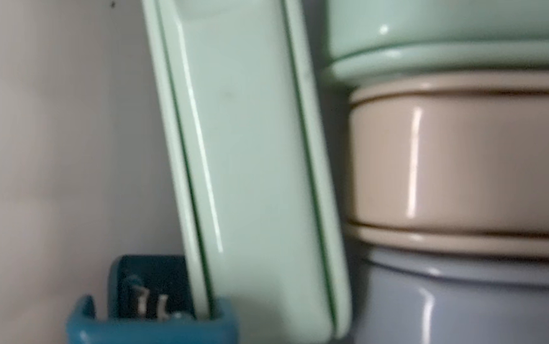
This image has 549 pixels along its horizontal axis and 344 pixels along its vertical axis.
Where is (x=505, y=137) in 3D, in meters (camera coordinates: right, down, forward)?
(0.033, -0.004, 0.079)

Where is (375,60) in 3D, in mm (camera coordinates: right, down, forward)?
(15, -17, 81)

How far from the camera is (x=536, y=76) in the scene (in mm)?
80

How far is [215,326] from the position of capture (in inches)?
2.42

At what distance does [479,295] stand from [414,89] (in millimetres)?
33

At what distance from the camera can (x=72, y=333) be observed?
0.179 ft

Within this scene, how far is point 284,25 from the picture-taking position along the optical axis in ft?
0.257

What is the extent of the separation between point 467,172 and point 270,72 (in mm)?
34

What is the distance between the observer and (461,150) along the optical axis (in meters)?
0.078

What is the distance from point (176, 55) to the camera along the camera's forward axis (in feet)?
0.233

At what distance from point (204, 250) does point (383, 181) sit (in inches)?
1.30

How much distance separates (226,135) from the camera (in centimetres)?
7.4

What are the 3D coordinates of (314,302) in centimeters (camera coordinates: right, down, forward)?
(0.6, 2.2, 8.0)

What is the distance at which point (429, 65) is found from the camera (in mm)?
78

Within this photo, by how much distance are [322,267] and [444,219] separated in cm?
2.0

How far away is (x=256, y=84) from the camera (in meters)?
0.076
